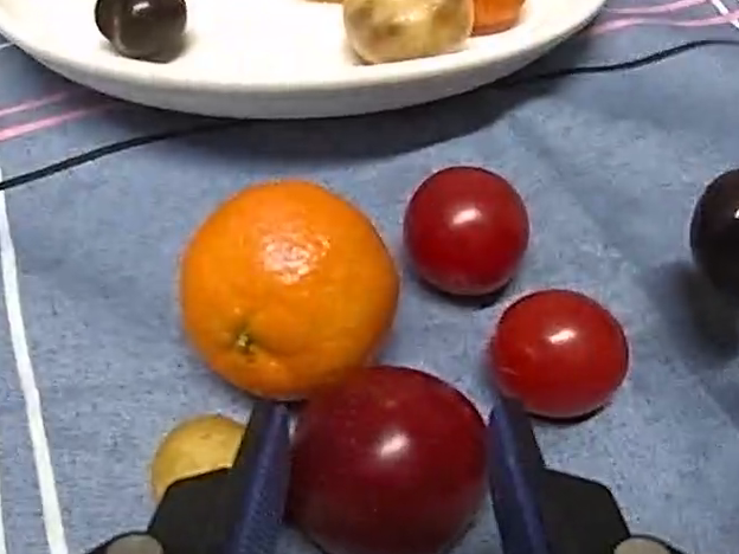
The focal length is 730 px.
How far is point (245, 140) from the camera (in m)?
0.214
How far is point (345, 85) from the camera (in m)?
0.183
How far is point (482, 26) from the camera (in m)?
0.246
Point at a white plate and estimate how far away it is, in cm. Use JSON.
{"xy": [53, 4], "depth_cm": 24.6}
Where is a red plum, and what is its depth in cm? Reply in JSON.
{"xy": [387, 468], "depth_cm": 11.6}
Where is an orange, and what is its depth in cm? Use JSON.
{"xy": [287, 288], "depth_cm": 13.5}
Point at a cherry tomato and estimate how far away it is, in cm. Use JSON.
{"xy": [559, 353], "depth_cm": 14.6}
